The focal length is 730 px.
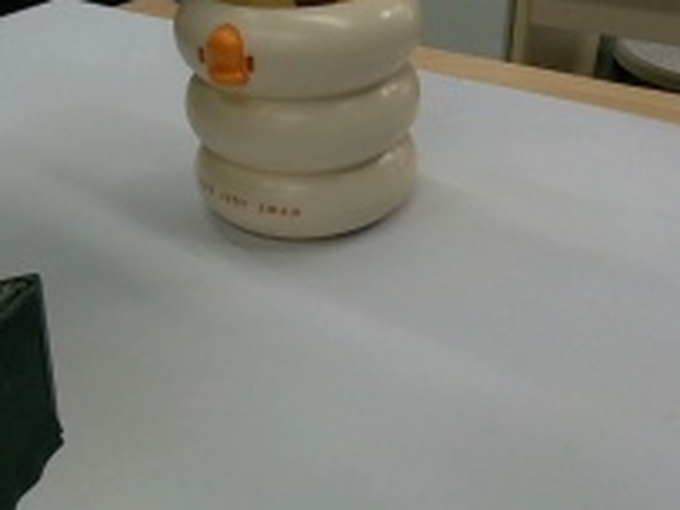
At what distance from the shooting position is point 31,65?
0.52 metres

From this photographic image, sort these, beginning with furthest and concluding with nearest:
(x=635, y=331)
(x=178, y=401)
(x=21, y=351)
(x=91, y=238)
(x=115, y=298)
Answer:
(x=91, y=238) > (x=115, y=298) > (x=635, y=331) > (x=178, y=401) > (x=21, y=351)

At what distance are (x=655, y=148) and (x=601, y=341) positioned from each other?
0.546 ft

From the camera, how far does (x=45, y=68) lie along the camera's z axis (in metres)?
0.51

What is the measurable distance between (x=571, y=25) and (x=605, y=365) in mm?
1370

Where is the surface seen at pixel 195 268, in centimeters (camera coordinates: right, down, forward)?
(-6.1, 0.6, 30.4)

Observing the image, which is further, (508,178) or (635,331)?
(508,178)

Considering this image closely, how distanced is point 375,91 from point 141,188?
138 mm

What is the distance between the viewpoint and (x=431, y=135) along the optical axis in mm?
404

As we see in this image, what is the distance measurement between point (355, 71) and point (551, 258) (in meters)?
0.11

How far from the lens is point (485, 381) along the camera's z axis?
24.5 cm

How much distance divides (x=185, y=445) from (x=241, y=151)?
0.400 feet

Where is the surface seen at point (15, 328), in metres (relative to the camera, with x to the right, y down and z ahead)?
(-0.035, 0.008, 0.077)

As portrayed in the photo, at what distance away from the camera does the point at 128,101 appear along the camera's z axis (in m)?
0.45

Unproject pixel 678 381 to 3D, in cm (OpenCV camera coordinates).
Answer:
(11.2, 4.2, 24.3)

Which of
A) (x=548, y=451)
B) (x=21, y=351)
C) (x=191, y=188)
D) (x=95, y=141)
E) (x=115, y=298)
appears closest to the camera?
(x=21, y=351)

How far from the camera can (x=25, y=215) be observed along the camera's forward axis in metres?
0.34

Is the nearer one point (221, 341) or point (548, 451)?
point (548, 451)

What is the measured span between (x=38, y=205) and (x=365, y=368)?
19.6 cm

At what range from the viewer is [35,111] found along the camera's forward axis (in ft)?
1.47

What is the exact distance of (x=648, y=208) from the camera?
33.3 centimetres

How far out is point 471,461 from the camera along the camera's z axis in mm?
217

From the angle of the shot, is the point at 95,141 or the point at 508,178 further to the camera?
the point at 95,141
